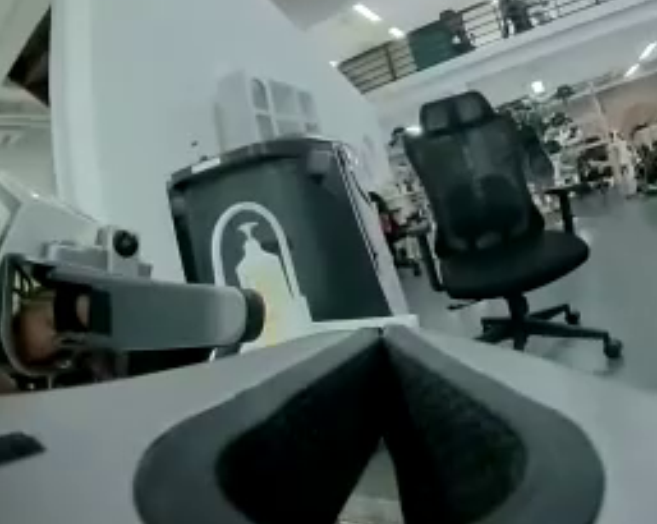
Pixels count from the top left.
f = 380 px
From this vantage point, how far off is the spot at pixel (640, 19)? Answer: 3770 mm.
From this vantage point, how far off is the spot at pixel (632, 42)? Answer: 4198 mm.
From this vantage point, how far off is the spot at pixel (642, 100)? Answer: 4477 mm.
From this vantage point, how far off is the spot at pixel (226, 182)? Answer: 1259 mm.
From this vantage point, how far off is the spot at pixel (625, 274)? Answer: 1814 mm.
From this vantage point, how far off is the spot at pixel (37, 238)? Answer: 195 mm.
